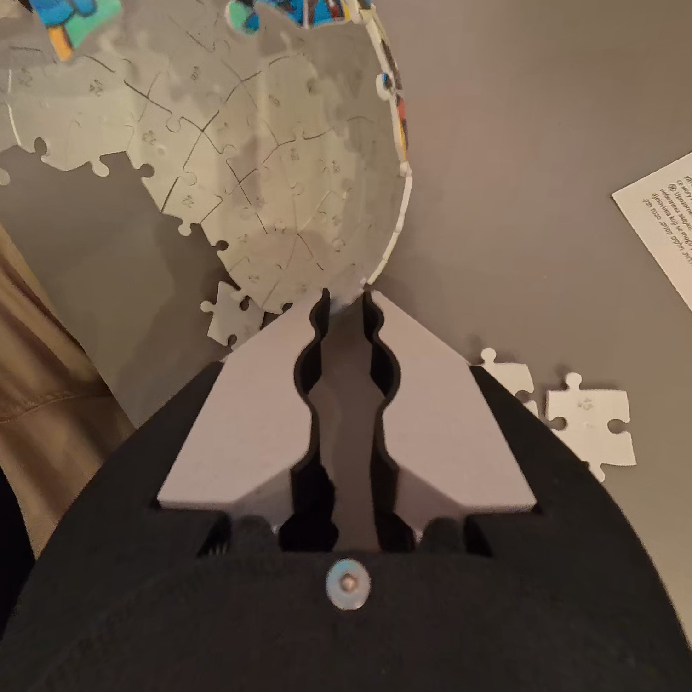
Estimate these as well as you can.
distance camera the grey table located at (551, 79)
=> ~15 cm
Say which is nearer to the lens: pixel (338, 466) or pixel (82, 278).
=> pixel (338, 466)
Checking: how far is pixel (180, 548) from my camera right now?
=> ~6 cm
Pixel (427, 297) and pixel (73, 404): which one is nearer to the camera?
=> pixel (427, 297)
